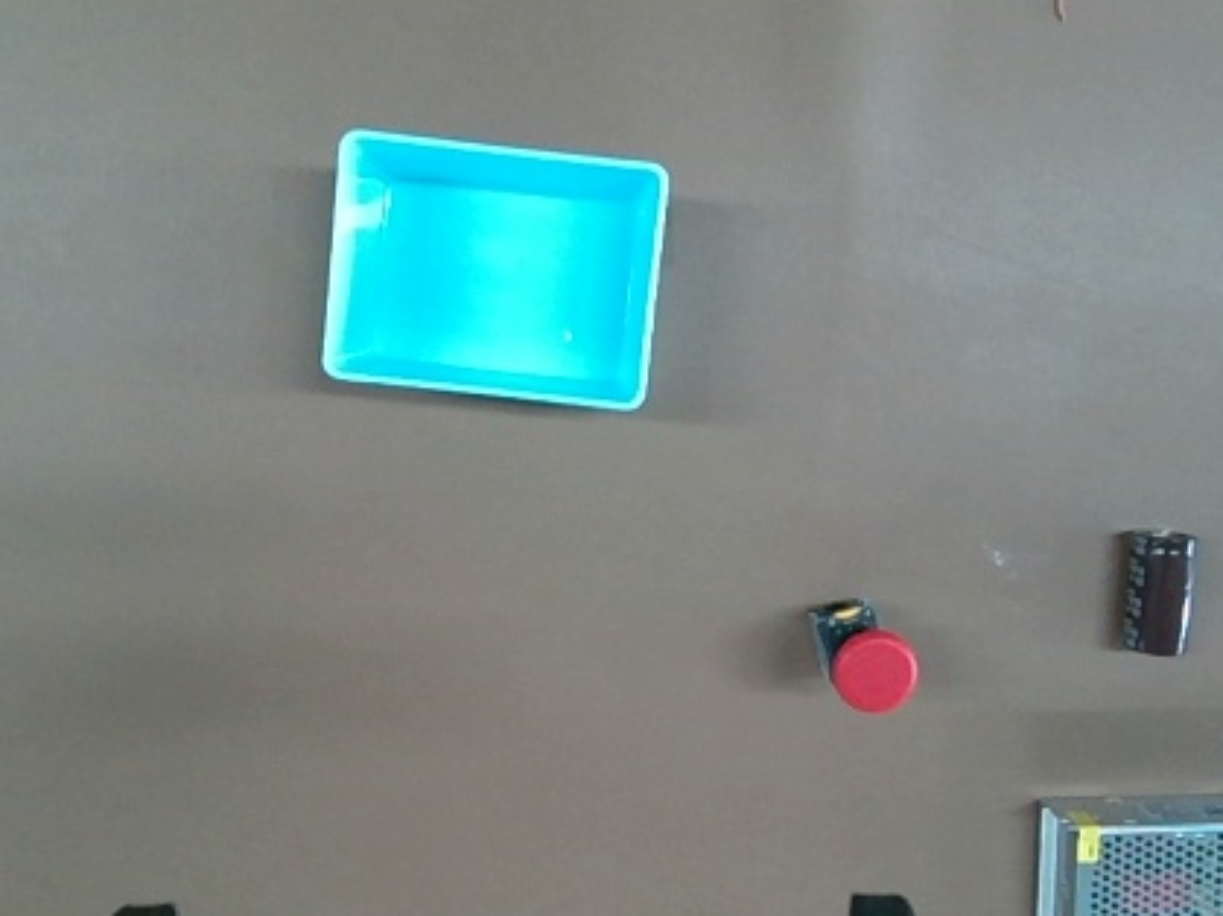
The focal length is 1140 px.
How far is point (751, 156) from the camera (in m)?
0.560
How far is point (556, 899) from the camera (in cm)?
60.6
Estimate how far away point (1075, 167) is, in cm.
56.3
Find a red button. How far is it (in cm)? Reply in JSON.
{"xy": [871, 669], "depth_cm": 51.7}
